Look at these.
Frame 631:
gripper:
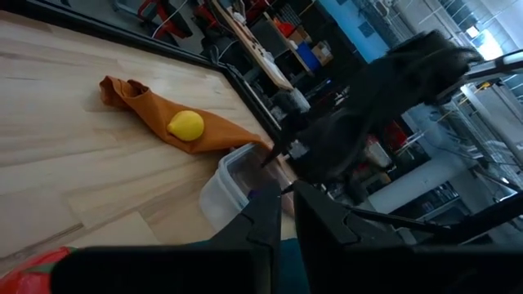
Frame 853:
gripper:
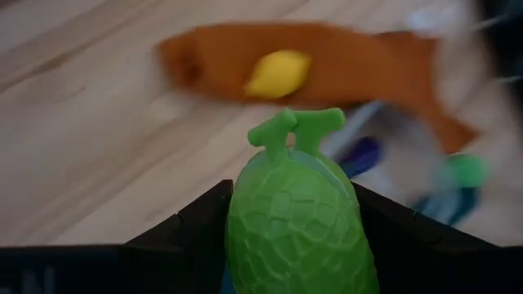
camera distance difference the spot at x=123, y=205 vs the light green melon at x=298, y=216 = 164 mm
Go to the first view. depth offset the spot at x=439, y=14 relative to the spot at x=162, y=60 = 2997 mm
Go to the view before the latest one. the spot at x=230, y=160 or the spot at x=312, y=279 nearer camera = the spot at x=312, y=279
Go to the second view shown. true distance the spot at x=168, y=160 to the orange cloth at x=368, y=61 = 224 mm
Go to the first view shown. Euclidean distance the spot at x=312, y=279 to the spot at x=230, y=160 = 248 mm
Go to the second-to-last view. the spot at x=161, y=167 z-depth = 323 mm
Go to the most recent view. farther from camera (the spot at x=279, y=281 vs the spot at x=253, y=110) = the spot at x=253, y=110
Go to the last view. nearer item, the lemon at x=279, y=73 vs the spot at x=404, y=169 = the lemon at x=279, y=73
